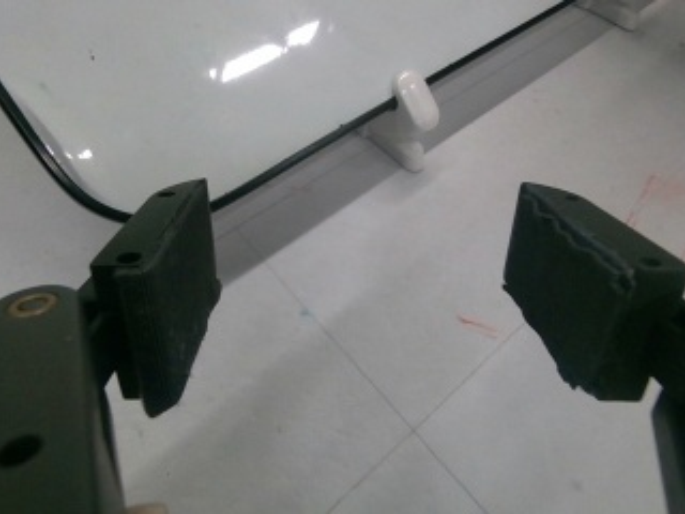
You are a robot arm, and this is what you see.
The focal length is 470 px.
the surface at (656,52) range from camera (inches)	10
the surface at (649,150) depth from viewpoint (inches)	8
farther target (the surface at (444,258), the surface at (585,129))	surface at (585,129)
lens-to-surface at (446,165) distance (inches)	8
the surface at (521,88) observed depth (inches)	9
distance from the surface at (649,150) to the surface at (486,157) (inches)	3
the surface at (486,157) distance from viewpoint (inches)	8
